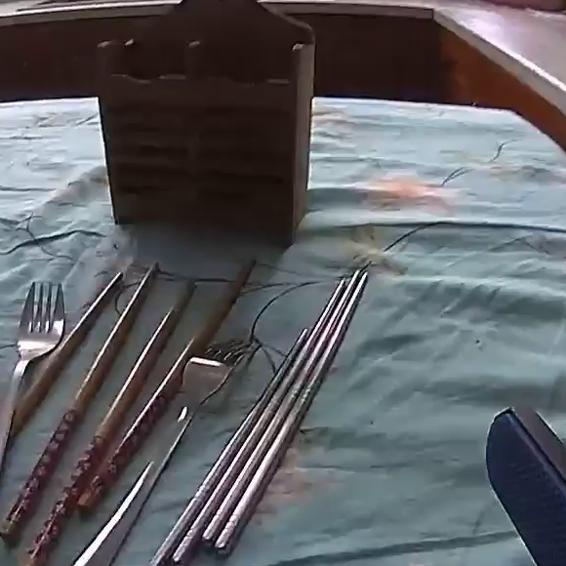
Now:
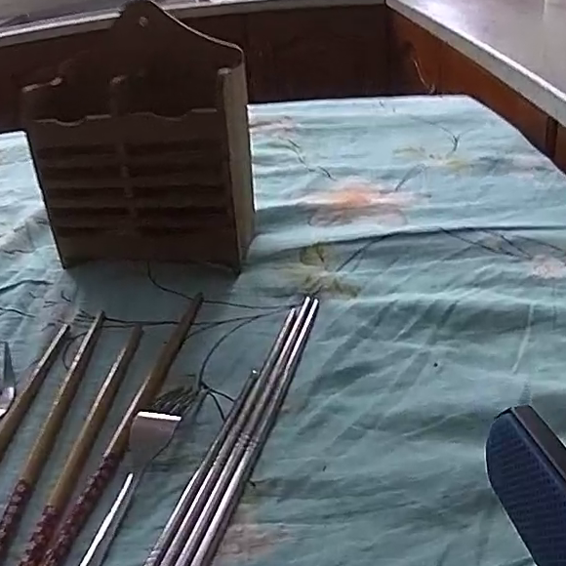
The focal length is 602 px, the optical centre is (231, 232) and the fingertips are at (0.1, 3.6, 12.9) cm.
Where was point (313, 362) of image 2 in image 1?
[362, 328]
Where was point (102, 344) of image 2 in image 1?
[155, 295]
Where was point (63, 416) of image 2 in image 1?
[114, 356]
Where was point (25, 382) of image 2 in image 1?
[75, 323]
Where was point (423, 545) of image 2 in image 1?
[465, 499]
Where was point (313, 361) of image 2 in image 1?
[361, 327]
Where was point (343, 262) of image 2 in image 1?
[392, 243]
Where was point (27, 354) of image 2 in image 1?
[78, 298]
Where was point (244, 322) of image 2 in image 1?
[294, 287]
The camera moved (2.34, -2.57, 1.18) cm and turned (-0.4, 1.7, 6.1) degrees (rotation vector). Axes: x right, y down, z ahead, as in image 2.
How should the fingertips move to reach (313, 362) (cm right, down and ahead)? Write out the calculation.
Match in image 1: (362, 328)
Lens distortion: small
Corrected for the turn = (362, 328) rotated by (0.4, -1.7, -6.1) degrees = (352, 310)
Disparity in y = 310 - 362 = -52 px
Pixels from centre = 310 - 232 = 78 px
Depth = (focal length * move down - pixels from centre * move ahead) / disparity = (602 * (-2.57) - 78 * 1.18) / (-52) = (-1547.14 - 92.04) / (-52) = -1639.18 / (-52) = 31.5 cm
Right of the camera = (x - centre x) * depth / focal length = (313 - 231) * 31.5 / 602 = 4.3 cm
Down from the camera = (y - centre y) * depth / focal length = (362 - 232) * 31.5 / 602 = 6.8 cm
Offset = (right, down, depth) - fingertips = (4.3, 6.8, 31.5) - (0.1, 3.6, 12.9) = (4.2, 3.2, 18.6) cm
If I closed now, would that point be between the fingertips? no
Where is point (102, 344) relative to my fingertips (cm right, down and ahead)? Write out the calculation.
Match in image 1: (155, 295)
Lens distortion: too large to triangulate
Depth by eye: about 34.1 cm
Right of the camera: about -7.5 cm
Down from the camera: about 6.5 cm
Offset = (right, down, depth) - fingertips = (-7.5, 6.5, 34.1) - (0.1, 3.6, 12.9) = (-7.6, 2.9, 21.2) cm
If I closed now, would that point be between the fingertips? no
